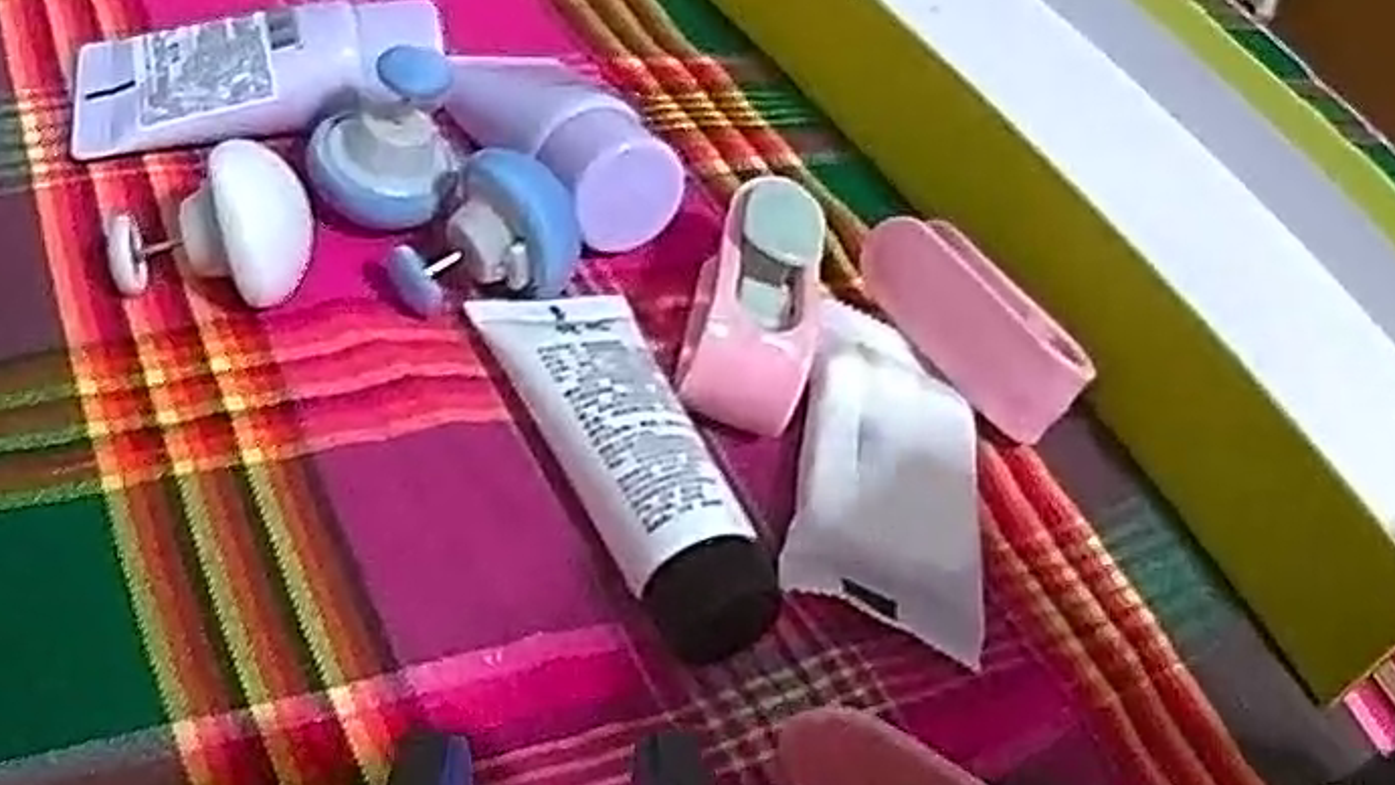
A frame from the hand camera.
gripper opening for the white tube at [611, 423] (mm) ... 20
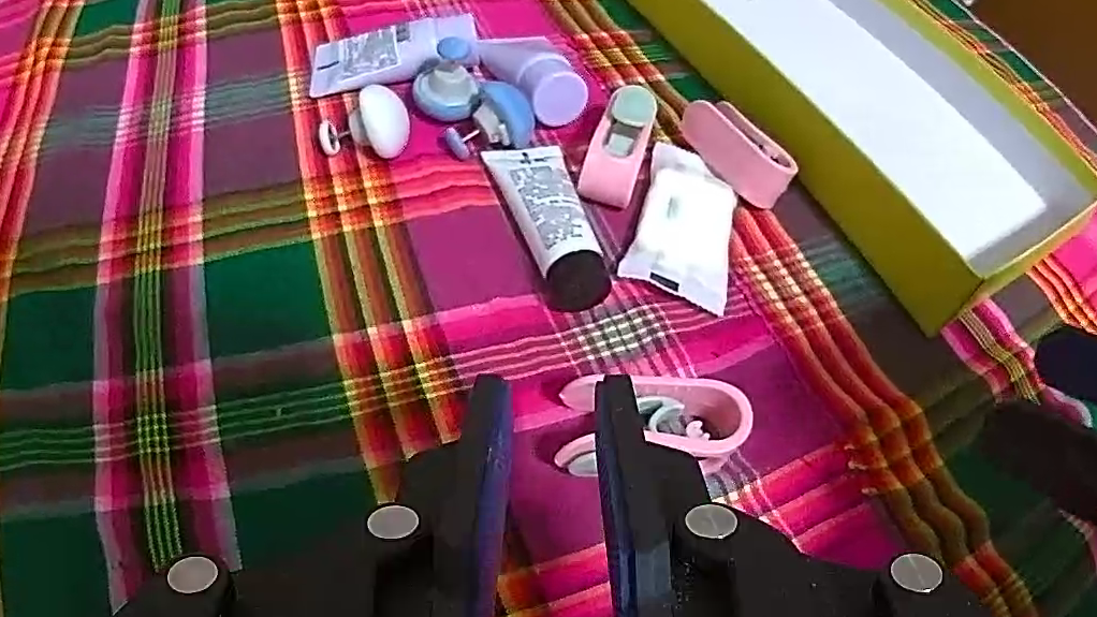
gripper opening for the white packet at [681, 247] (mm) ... 31
